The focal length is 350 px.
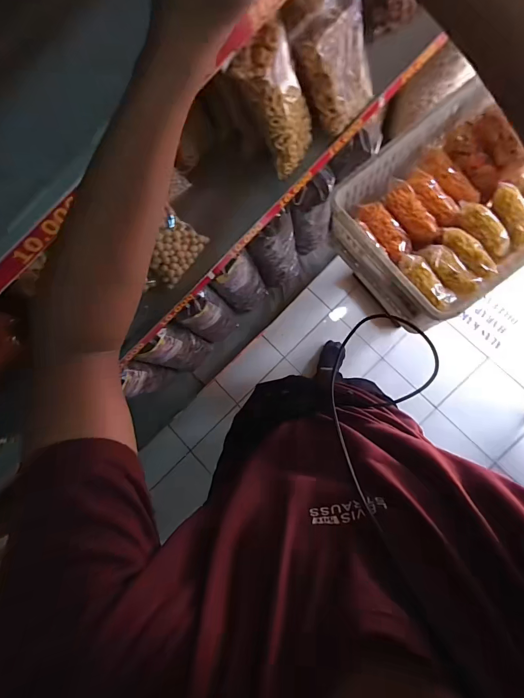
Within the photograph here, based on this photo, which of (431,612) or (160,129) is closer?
(431,612)

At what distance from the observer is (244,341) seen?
1.393 metres

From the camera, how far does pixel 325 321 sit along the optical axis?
1.548m

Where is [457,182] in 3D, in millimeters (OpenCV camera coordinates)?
(515, -439, 917)

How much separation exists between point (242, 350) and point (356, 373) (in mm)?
507

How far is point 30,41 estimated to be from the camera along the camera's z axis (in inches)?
17.70

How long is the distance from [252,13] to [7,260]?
34.4 centimetres

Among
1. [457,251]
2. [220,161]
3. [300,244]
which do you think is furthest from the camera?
[300,244]

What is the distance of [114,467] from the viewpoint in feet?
0.887

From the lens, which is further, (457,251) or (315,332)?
(315,332)

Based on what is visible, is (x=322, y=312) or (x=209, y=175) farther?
(x=322, y=312)

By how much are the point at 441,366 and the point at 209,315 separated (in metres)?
0.997

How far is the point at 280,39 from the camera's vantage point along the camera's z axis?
0.504 metres

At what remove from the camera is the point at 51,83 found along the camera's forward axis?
46.2 cm

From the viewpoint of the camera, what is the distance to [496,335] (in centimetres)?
141.6

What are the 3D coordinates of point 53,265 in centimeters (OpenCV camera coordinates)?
(-17.7, -7.2, 29.7)

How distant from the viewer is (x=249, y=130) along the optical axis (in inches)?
25.90

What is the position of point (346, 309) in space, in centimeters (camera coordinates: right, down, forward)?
(37.4, -17.5, 154.1)

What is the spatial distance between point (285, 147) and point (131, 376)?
0.705 meters

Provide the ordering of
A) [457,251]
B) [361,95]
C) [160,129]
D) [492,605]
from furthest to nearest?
[457,251], [361,95], [160,129], [492,605]

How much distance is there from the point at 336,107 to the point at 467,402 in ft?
4.093

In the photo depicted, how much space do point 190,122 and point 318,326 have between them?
1.024 meters

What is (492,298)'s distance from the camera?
1430 mm
